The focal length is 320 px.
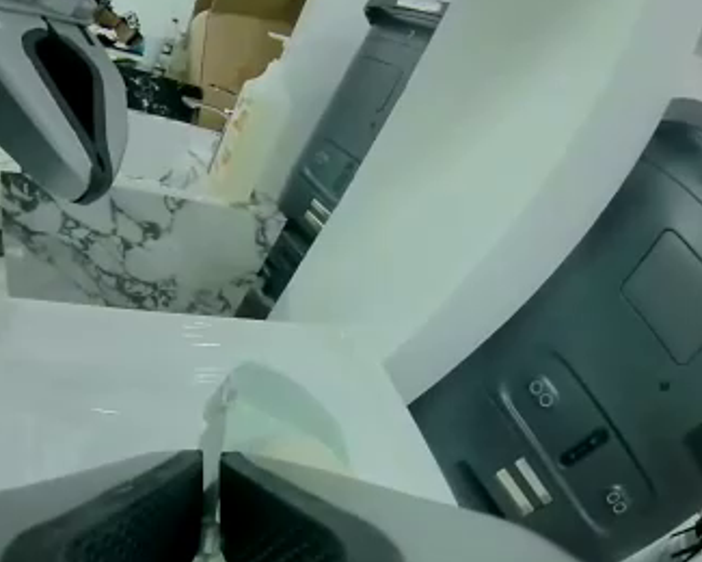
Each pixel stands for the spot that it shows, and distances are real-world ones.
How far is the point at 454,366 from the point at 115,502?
1.946 feet

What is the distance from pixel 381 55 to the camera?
843mm

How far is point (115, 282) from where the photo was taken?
44.9 cm

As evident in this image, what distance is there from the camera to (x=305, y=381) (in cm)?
32.0

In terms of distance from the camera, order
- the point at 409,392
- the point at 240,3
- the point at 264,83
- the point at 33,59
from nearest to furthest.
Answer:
the point at 33,59 → the point at 264,83 → the point at 409,392 → the point at 240,3

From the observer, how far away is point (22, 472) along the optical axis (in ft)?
0.381

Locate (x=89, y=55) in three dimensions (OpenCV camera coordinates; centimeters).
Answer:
(-12.5, -12.6, 11.5)

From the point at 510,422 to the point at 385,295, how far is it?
36.0cm

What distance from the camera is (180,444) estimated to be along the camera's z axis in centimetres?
21.7

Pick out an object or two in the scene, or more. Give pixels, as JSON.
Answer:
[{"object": "dish", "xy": [281, 409]}]

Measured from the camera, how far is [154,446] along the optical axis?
0.200 meters

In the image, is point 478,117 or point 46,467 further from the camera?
point 478,117

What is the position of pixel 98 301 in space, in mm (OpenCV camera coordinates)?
(-432, 35, 451)

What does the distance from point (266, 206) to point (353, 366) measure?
0.343 meters

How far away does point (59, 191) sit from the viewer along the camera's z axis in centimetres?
9.7

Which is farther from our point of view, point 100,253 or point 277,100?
point 277,100

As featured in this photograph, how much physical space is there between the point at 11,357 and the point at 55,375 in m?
0.036

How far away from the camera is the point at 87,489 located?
5.6 centimetres
